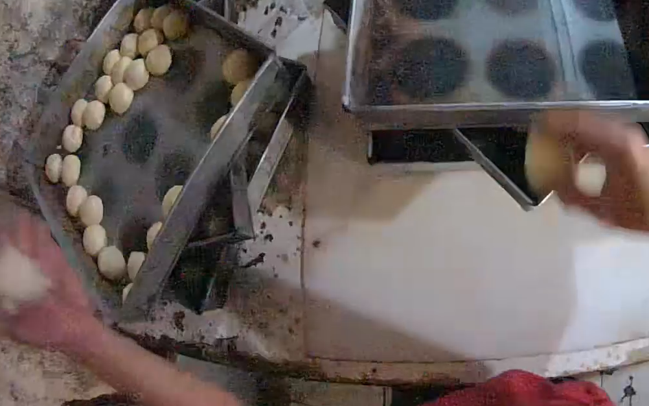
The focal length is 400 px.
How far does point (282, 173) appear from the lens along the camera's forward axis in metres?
0.634

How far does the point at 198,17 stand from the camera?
0.570 meters

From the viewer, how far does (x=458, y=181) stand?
52.7 cm

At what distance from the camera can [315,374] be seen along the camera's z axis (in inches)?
21.60

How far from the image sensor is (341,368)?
53.9cm

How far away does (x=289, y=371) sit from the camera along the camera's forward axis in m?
0.559

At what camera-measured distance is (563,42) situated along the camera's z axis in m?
0.397

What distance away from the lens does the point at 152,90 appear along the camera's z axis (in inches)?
23.36

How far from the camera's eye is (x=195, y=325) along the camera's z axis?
0.640 m
